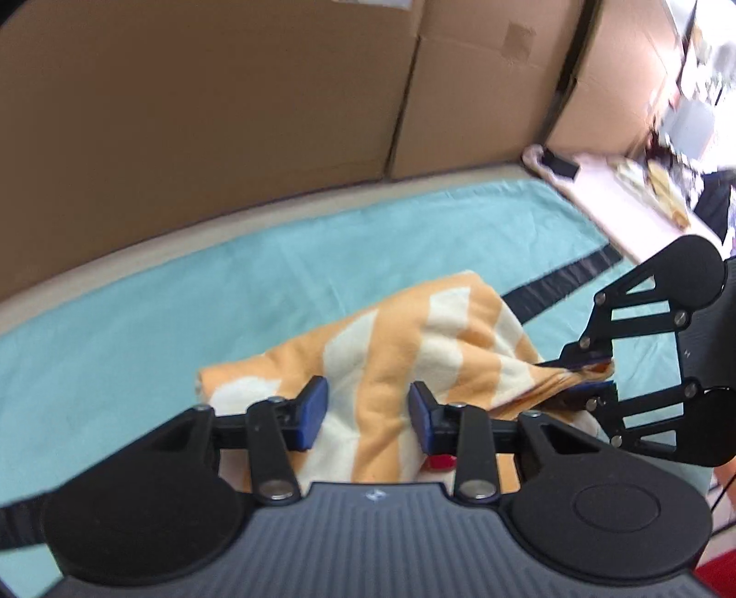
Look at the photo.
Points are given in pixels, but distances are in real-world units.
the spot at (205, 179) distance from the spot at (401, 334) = 22.6 cm
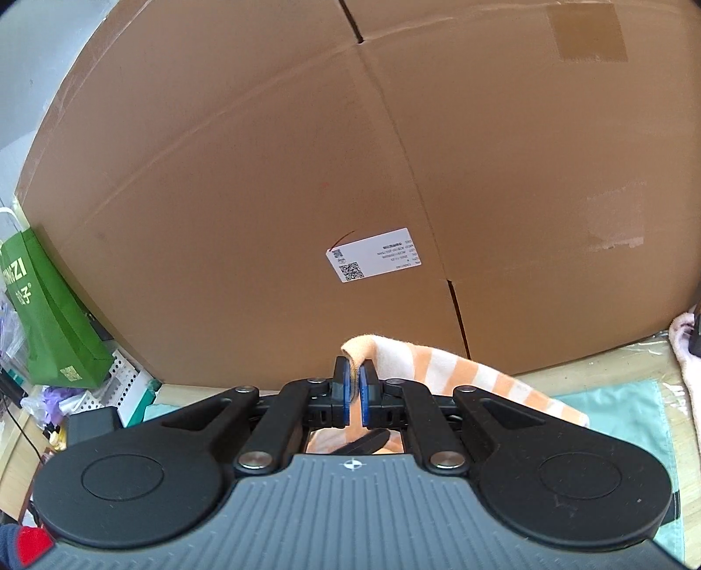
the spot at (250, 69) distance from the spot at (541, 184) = 24.0 cm
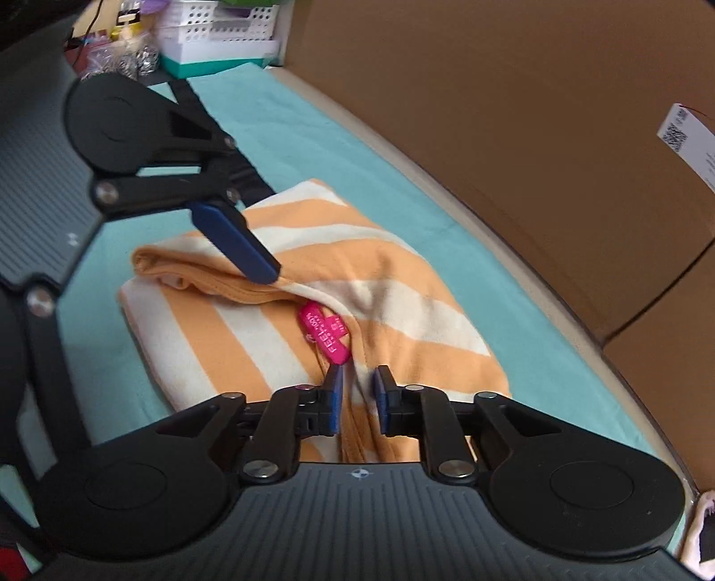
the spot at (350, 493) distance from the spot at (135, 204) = 11.4 cm
